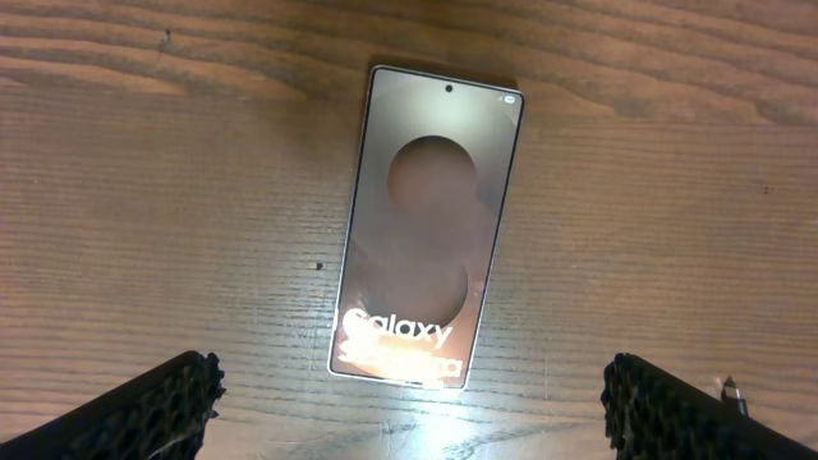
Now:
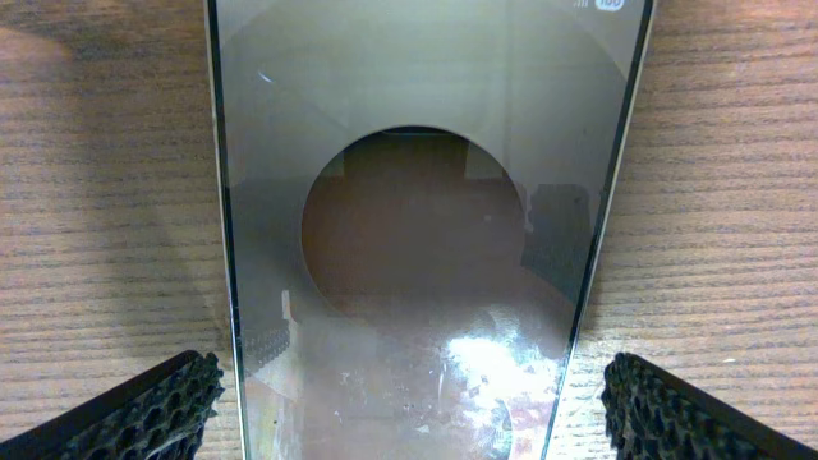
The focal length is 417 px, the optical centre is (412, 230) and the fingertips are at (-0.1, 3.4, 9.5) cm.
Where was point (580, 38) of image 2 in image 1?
[496, 113]
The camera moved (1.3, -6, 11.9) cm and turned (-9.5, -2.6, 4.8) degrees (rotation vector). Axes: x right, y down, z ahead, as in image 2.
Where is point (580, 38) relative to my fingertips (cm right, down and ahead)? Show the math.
Match in image 1: (496, 113)
Lens distortion: small
Without the rotation = (496, 113) rotated by (9.5, 2.6, -4.8) degrees = (508, 24)
Disparity in x = 508 - 580 = -72 px
Pixels from centre = 508 - 412 = 96 px
Depth = (focal length * move right - pixels from centre * move ahead) / disparity = (417 * 1.3 - 96 * 11.9) / (-72) = (542.1 - 1142.4) / (-72) = -600.3 / (-72) = 8.3 cm
Right of the camera = (x - centre x) * depth / focal length = (580 - 412) * 8.3 / 417 = 3.3 cm
Down from the camera = (y - centre y) * depth / focal length = (38 - 230) * 8.3 / 417 = -3.8 cm
From the fingertips = (right, down, depth) - fingertips = (3.3, -3.8, 8.3) - (-0.1, 3.4, 9.5) = (3.4, -7.2, -1.2) cm
Would closing now pinch that exact spot? no
